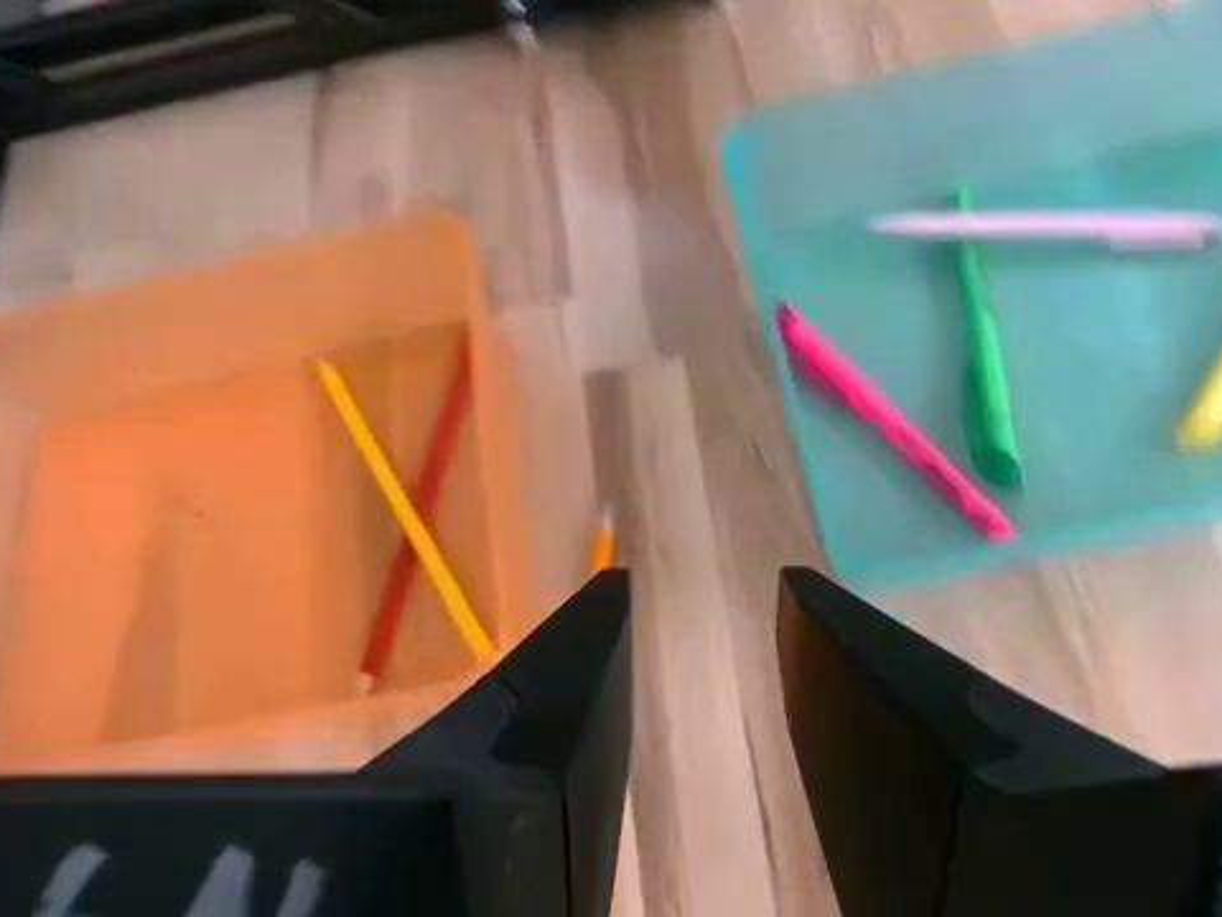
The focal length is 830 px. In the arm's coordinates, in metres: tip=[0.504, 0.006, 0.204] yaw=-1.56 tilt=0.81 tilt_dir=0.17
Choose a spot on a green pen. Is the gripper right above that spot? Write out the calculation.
Green pen: at (978, 370)
Where the gripper would land: (766, 755)
Gap right in the picture ≈ 0.094 m
Gap up in the picture ≈ 0.142 m
Picture right, in the arm's axes = (cos(yaw), sin(yaw)) = (cos(-1.56), sin(-1.56)) = (0.011, -1.000)
Picture up, in the arm's axes = (-sin(yaw), cos(yaw)) = (1.000, 0.011)
Move = gap right × picture right + gap up × picture up = 0.094 × (0.011, -1.000) + 0.142 × (1.000, 0.011) = (0.143, -0.092) m
Target = tip + move = (0.504, 0.006) + (0.143, -0.092) = (0.647, -0.086) m
Length of the move = √(0.143² + (-0.092)²) = 0.170 m
Lined up (within 0.02 m)? 0.170 ≥ 0.02, so no
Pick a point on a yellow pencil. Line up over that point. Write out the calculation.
Yellow pencil: at (406, 510)
Where the gripper would land: (766, 755)
Gap right in the picture ≈ -0.142 m
Gap up in the picture ≈ 0.097 m
Picture right, in the arm's axes = (cos(yaw), sin(yaw)) = (cos(-1.56), sin(-1.56)) = (0.011, -1.000)
Picture up, in the arm's axes = (-sin(yaw), cos(yaw)) = (1.000, 0.011)
Move = gap right × picture right + gap up × picture up = -0.142 × (0.011, -1.000) + 0.097 × (1.000, 0.011) = (0.095, 0.143) m
Target = tip + move = (0.504, 0.006) + (0.095, 0.143) = (0.599, 0.149) m
Length of the move = √(0.095² + 0.143²) = 0.172 m
Lined up already (within 0.02 m)? 0.172 ≥ 0.02, so no
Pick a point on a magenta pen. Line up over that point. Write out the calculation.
Magenta pen: at (884, 419)
Where the gripper would land: (766, 755)
Gap right in the picture ≈ 0.055 m
Gap up in the picture ≈ 0.124 m
Picture right, in the arm's axes = (cos(yaw), sin(yaw)) = (cos(-1.56), sin(-1.56)) = (0.011, -1.000)
Picture up, in the arm's axes = (-sin(yaw), cos(yaw)) = (1.000, 0.011)
Move = gap right × picture right + gap up × picture up = 0.055 × (0.011, -1.000) + 0.124 × (1.000, 0.011) = (0.125, -0.054) m
Target = tip + move = (0.504, 0.006) + (0.125, -0.054) = (0.629, -0.048) m
Length of the move = √(0.125² + (-0.054)²) = 0.136 m
Lined up already (within 0.02 m)? 0.136 ≥ 0.02, so no
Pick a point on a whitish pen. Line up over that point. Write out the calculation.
Whitish pen: at (1050, 227)
Where the gripper would land: (766, 755)
Gap right in the picture ≈ 0.133 m
Gap up in the picture ≈ 0.208 m
Picture right, in the arm's axes = (cos(yaw), sin(yaw)) = (cos(-1.56), sin(-1.56)) = (0.011, -1.000)
Picture up, in the arm's axes = (-sin(yaw), cos(yaw)) = (1.000, 0.011)
Move = gap right × picture right + gap up × picture up = 0.133 × (0.011, -1.000) + 0.208 × (1.000, 0.011) = (0.209, -0.131) m
Target = tip + move = (0.504, 0.006) + (0.209, -0.131) = (0.713, -0.125) m
Length of the move = √(0.209² + (-0.131)²) = 0.247 m
Lined up already (within 0.02 m)? 0.247 ≥ 0.02, so no
